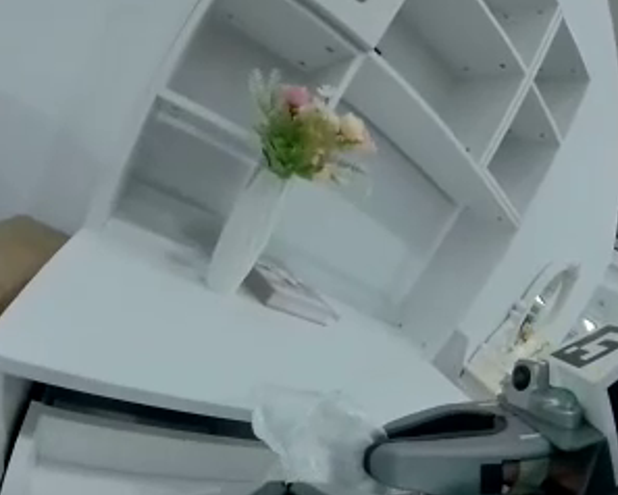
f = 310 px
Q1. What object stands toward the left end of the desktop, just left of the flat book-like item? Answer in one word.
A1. Vase

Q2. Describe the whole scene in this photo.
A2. A tilted view shows a white desk with open shelving above it, where a tall white vase of pink, cream and green flowers stands next to a flat book-like object. Below the desktop, a drawer is pulled open, and a gray gripper holds a crumpled, translucent white item near it. A white-framed mirror or similar decorative object is visible on the right.

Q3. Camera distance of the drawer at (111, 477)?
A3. 10.8 in

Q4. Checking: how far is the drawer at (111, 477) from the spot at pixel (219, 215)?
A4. 25.7 in

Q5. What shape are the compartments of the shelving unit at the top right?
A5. They are rectangular, box-like compartments.

